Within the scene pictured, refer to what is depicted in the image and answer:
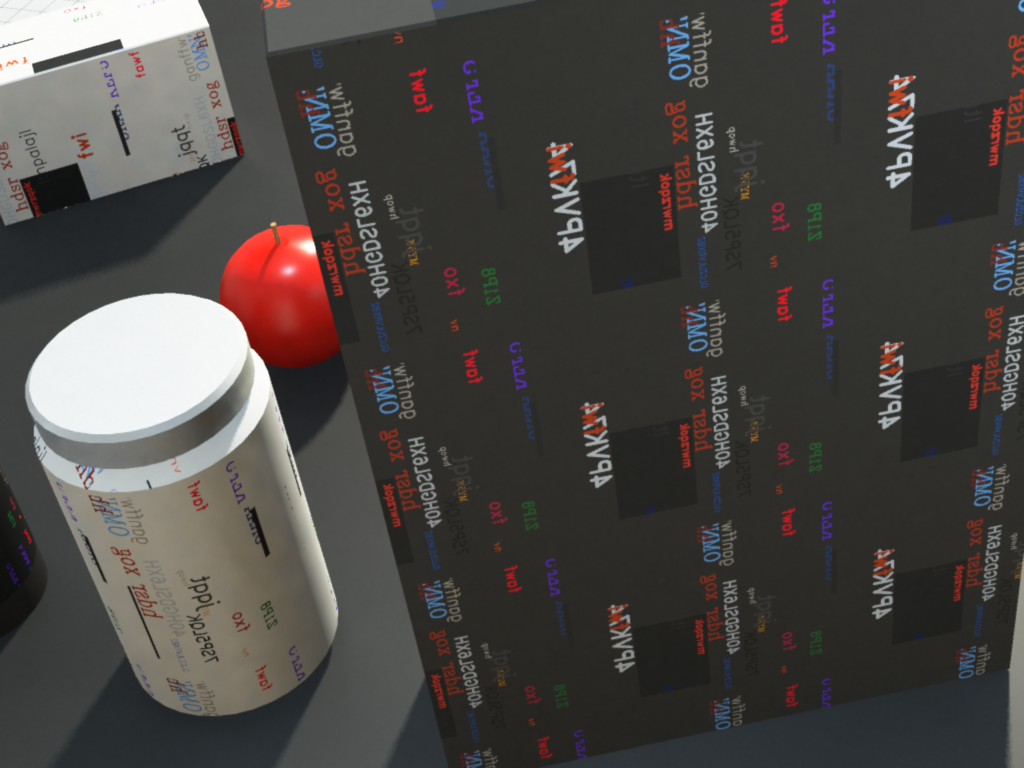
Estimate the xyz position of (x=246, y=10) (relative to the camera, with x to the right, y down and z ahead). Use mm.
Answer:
(-161, -226, 982)

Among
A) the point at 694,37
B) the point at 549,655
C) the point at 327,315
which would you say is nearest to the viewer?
the point at 694,37

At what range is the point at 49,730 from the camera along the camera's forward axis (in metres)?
0.587

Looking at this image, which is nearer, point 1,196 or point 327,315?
point 327,315

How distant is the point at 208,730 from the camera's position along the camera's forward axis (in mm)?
578

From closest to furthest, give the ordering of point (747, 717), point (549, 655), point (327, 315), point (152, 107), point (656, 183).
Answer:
point (656, 183)
point (549, 655)
point (747, 717)
point (327, 315)
point (152, 107)

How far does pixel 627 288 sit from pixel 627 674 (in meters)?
0.157

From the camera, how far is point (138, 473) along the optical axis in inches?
19.68

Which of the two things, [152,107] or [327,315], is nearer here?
[327,315]

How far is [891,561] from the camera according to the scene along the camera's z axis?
1.663ft

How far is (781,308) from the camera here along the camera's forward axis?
433 mm

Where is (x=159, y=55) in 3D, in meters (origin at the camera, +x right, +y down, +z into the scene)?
(-0.176, -0.164, 0.810)

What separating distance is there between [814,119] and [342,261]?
121 millimetres

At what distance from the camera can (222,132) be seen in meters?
0.847

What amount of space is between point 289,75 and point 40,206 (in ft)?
1.675

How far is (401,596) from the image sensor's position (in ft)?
2.013

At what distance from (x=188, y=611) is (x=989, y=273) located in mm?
277

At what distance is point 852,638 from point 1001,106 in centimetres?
19.8

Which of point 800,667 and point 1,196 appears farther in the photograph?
point 1,196

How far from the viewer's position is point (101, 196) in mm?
846

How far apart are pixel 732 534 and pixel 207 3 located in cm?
63.2

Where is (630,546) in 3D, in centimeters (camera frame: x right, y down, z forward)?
(3.5, 4.8, 48.4)

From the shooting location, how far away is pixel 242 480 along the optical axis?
517 mm
